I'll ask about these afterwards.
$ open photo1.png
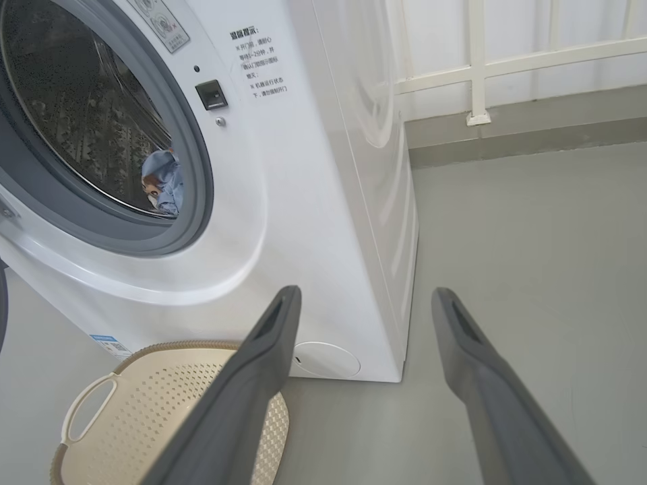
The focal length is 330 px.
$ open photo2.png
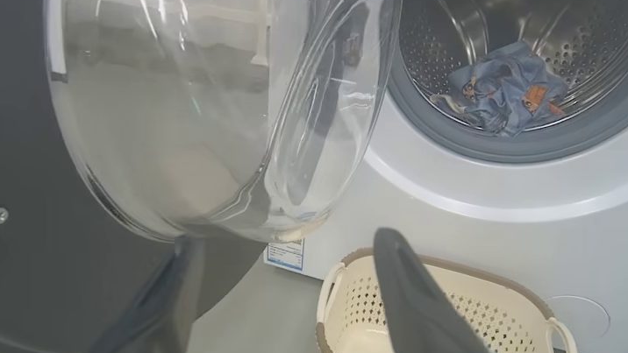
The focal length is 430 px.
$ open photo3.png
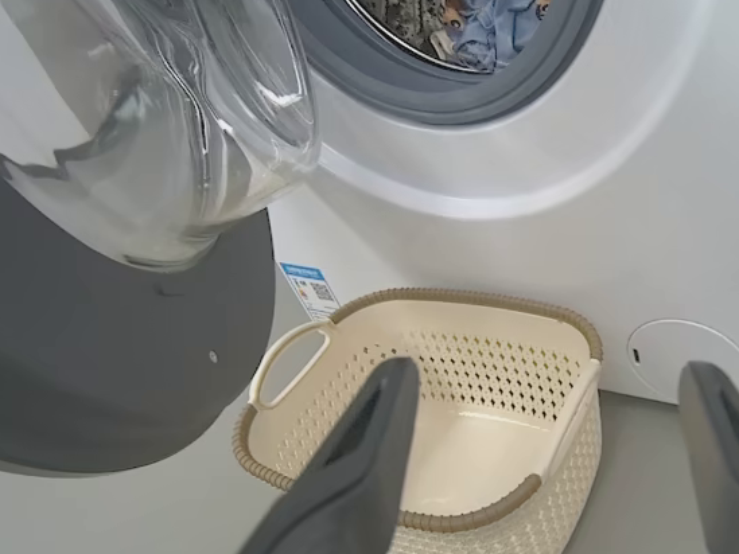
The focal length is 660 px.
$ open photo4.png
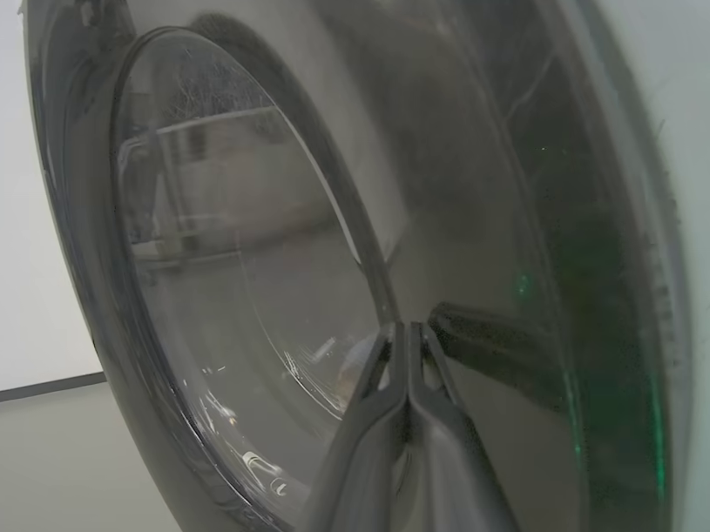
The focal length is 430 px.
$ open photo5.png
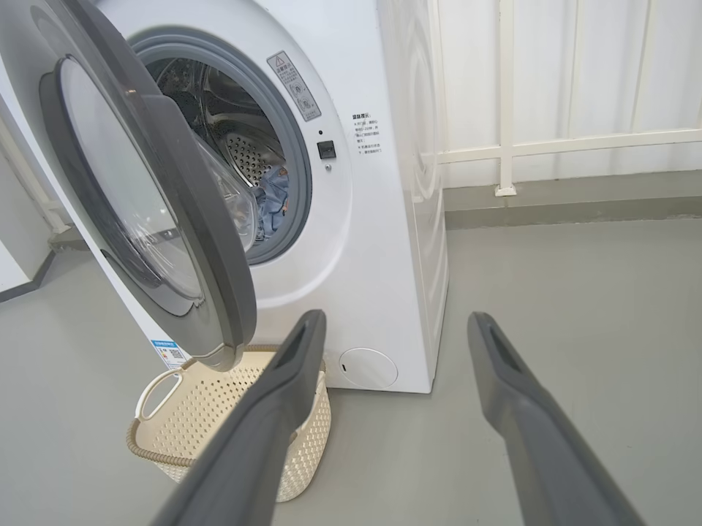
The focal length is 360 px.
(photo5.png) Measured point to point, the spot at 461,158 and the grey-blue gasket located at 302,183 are thirty-three inches apart.
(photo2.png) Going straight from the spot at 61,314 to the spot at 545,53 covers twenty-five inches.
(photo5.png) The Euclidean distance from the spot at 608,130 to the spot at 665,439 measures thirty-eight inches.
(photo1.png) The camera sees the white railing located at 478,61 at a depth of thirty-four inches.
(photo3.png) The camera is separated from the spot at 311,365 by twenty-five inches.
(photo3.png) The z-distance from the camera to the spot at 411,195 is twenty-three inches.
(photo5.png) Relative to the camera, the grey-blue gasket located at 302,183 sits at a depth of nineteen inches.
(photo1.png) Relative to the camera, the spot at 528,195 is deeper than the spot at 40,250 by eleven inches.
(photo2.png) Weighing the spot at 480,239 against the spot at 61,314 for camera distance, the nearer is the spot at 61,314.
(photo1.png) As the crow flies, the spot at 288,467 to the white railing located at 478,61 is forty inches.
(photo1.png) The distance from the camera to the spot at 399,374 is eighteen inches.
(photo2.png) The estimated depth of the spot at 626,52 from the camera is nineteen inches.
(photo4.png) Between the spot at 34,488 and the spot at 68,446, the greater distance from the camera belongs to the spot at 68,446.
